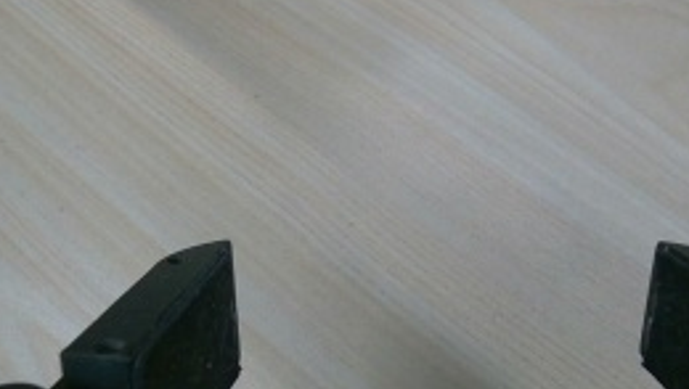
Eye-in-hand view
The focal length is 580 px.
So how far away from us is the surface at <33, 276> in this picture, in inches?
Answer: approx. 7.1 inches
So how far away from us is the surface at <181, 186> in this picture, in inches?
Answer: approx. 7.2 inches
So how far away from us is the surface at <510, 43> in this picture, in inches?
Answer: approx. 7.3 inches
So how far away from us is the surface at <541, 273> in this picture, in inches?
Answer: approx. 6.1 inches
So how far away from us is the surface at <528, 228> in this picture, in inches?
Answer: approx. 6.4 inches
